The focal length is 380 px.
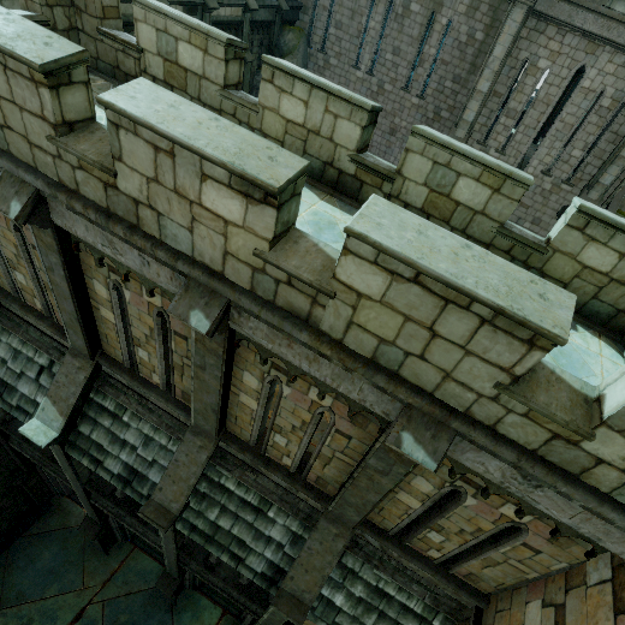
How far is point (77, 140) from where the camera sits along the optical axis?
5063 millimetres

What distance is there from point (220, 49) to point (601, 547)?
9.52 metres

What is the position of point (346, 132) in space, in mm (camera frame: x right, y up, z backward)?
(604, 3021, -6681)

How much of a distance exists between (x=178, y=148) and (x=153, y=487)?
24.8ft

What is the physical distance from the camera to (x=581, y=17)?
48.0 feet

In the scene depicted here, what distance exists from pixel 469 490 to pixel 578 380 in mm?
2396

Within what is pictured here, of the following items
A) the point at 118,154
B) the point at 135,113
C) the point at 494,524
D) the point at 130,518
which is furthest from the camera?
the point at 130,518

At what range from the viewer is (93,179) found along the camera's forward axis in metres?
5.14

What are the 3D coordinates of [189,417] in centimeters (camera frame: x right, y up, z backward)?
(-251, -218, -795)

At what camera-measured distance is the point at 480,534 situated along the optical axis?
569 cm

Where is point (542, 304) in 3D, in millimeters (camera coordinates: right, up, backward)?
(2093, 65, -3373)

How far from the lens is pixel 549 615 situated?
5292 mm

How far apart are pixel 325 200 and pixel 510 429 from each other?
16.1ft

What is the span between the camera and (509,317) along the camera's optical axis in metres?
3.32

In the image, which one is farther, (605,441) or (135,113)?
(135,113)

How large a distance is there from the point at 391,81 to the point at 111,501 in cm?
2377

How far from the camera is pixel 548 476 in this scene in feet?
12.8

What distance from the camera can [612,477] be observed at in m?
3.70

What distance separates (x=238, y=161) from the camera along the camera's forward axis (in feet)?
13.0

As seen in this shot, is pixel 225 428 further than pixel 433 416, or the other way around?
pixel 225 428

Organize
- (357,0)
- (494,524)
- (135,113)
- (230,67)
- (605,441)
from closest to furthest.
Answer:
(605,441) < (135,113) < (494,524) < (230,67) < (357,0)

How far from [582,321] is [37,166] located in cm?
852

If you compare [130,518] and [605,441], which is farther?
[130,518]
